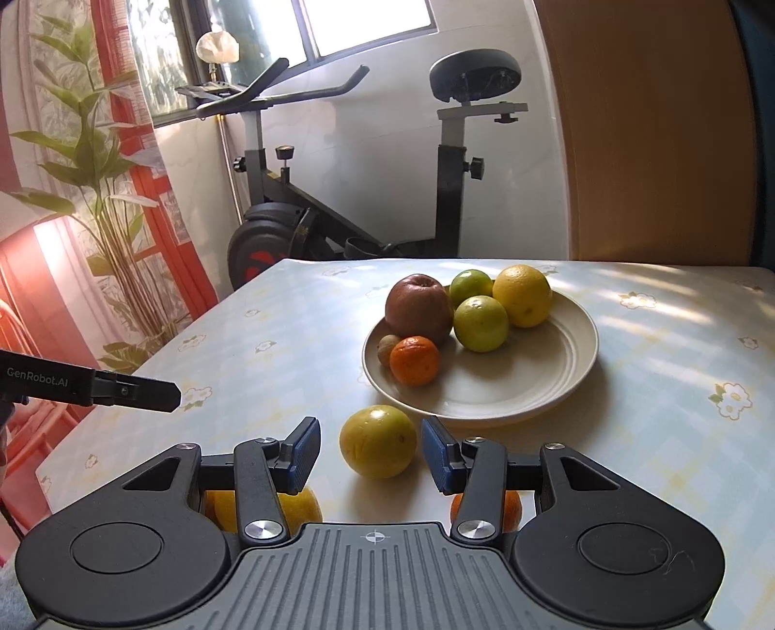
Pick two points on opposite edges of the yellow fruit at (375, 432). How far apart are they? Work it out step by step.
Physical size ≈ 4.5 cm
Endpoints: (367, 407), (390, 477)
Size in pixels = √((390 − 367)² + (477 − 407)²) = 74 px
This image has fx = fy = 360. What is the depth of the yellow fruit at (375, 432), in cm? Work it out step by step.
Depth = focal length × physical size ÷ size in pixels = 360 × 4.5 ÷ 74 = 21.9 cm
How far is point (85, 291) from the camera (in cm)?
59.6
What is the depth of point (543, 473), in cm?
7.9
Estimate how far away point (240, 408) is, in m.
0.319
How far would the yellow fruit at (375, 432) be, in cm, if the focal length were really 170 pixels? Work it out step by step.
Depth = focal length × physical size ÷ size in pixels = 170 × 4.5 ÷ 74 = 10.3 cm
